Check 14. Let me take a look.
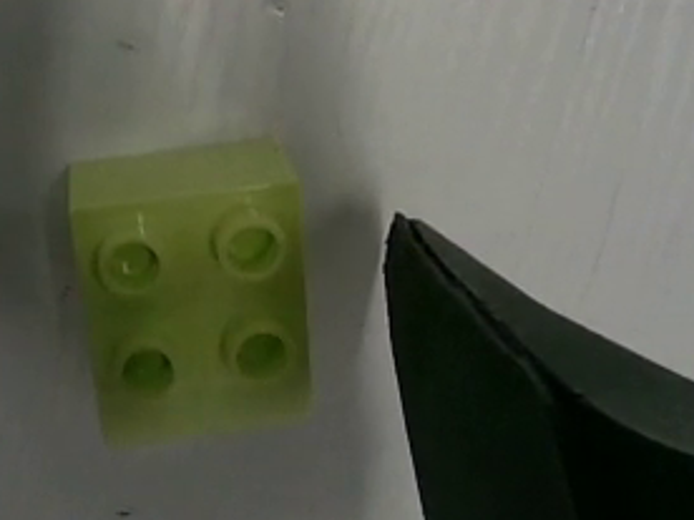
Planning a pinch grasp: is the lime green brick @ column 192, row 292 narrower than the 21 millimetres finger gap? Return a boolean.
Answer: False
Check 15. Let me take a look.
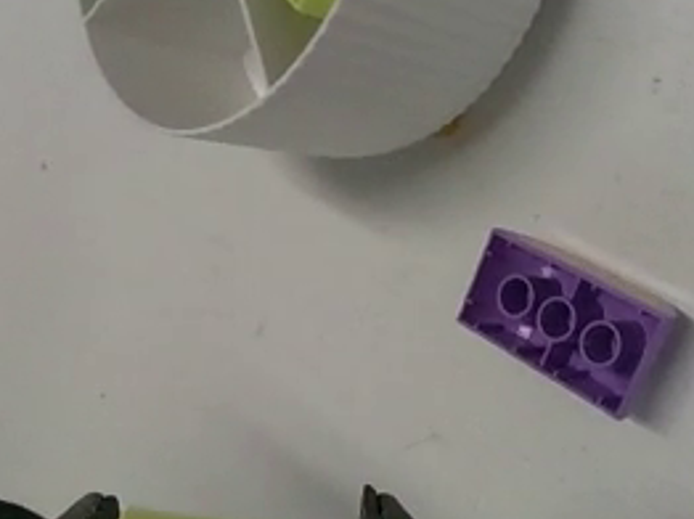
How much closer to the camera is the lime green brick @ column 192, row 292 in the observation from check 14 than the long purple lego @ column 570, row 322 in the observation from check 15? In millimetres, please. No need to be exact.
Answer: 170 millimetres
